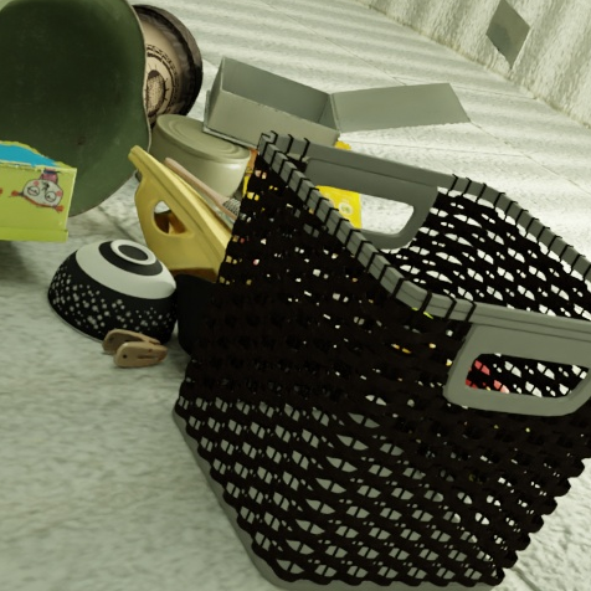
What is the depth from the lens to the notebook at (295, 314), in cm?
111.4
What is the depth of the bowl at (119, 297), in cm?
103.3
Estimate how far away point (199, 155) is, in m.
1.36
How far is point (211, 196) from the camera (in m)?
1.16
